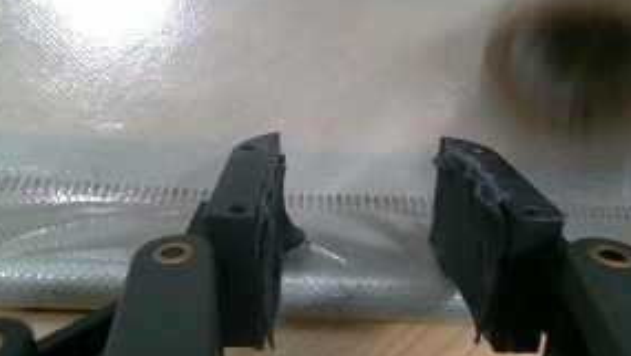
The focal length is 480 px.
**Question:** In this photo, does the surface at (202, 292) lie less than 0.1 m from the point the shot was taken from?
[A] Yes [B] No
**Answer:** A

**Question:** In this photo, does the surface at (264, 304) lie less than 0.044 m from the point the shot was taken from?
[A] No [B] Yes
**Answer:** A

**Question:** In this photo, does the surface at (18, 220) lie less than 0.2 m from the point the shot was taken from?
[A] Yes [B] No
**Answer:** A

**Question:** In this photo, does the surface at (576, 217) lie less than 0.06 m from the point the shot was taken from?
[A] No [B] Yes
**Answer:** A

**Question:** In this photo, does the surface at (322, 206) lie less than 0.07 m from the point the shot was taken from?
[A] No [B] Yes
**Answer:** A

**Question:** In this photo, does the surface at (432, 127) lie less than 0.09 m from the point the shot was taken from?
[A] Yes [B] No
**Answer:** B

